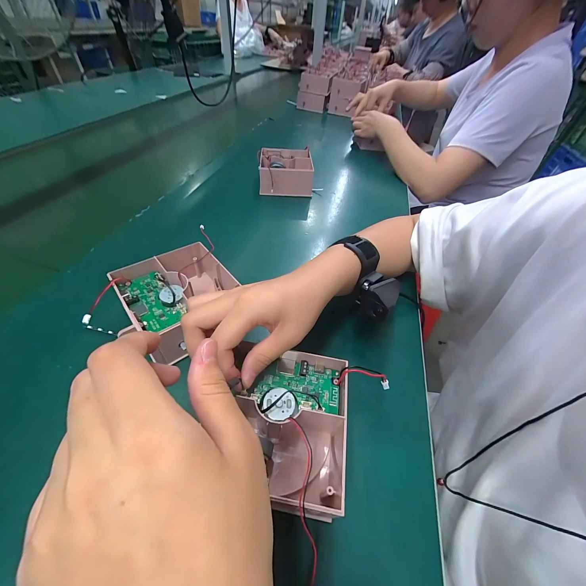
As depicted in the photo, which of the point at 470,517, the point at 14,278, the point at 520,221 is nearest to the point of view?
the point at 470,517

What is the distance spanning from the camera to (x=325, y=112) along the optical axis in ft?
2.984

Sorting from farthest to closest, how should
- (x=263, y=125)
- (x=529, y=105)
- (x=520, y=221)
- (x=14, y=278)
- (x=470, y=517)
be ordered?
(x=263, y=125) → (x=529, y=105) → (x=14, y=278) → (x=520, y=221) → (x=470, y=517)

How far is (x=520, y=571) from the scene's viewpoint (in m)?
0.146

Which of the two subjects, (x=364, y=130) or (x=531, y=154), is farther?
(x=364, y=130)

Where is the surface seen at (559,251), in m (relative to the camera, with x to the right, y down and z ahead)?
(0.195, -0.030, 0.187)

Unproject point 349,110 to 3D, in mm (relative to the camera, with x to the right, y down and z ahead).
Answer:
(159, -512, 712)

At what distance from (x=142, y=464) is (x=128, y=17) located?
7.665ft

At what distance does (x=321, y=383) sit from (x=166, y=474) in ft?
0.483

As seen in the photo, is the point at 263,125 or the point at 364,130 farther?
the point at 263,125

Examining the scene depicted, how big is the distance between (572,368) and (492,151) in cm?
50.4

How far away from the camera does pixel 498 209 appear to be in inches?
9.20

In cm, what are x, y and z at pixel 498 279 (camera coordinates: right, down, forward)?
(19.6, -1.3, 24.3)

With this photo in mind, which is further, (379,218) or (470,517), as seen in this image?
(379,218)

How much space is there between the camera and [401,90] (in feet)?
2.233

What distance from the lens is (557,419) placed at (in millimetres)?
159

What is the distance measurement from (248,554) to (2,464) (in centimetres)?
23.3

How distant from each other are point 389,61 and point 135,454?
178.8 cm

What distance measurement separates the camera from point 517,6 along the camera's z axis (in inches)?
17.13

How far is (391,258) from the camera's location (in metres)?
0.307

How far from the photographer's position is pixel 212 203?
53.2cm

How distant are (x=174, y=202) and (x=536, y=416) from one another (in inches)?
22.53

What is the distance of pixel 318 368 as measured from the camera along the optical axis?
223mm
